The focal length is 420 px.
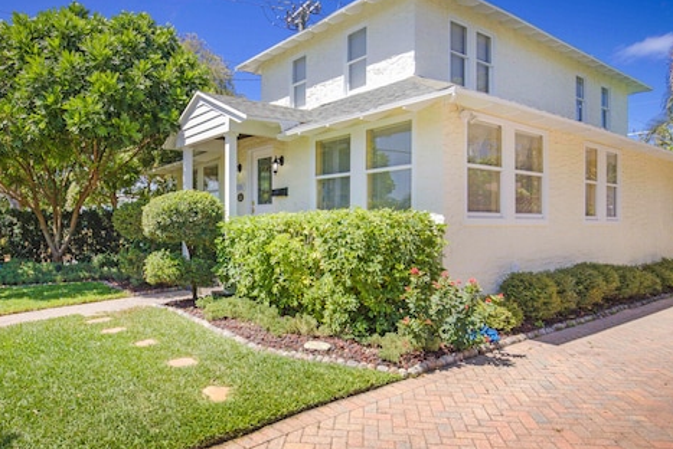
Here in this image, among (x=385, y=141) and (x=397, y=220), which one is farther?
(x=385, y=141)

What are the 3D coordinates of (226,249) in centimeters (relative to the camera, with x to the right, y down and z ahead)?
(-201, 46, 757)

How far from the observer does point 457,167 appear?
275 inches

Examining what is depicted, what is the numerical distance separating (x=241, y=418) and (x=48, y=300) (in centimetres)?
658

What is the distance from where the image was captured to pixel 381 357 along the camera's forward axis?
504 centimetres

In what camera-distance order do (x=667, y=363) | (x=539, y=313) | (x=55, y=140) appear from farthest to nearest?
(x=55, y=140), (x=539, y=313), (x=667, y=363)

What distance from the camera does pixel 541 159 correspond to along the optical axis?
28.9ft

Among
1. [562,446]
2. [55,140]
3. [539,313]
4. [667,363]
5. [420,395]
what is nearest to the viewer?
[562,446]

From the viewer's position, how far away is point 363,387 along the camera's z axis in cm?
431

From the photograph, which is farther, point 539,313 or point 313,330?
point 539,313

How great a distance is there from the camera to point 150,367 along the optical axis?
4.43 m

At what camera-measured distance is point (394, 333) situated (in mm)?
5537

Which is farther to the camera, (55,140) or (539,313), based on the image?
(55,140)

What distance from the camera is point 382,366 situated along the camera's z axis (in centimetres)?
491

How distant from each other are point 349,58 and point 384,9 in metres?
1.33

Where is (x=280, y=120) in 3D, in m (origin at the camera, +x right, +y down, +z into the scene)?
(-1.20, -2.17, 8.73)

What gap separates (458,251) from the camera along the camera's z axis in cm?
712

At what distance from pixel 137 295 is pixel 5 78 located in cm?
596

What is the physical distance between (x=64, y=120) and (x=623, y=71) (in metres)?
16.2

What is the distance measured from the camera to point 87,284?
9.76 metres

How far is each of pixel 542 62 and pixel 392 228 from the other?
30.3ft

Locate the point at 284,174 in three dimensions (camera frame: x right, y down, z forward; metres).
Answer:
(-1.25, -1.17, 9.91)

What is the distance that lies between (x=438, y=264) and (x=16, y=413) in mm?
5013
